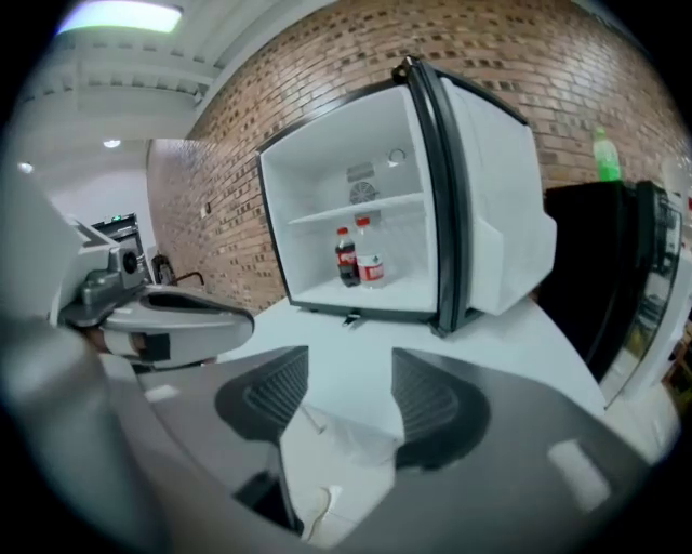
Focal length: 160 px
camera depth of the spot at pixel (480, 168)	182mm
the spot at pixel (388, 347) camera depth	292mm
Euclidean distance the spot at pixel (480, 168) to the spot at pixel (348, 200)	385mm
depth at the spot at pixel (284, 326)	427mm
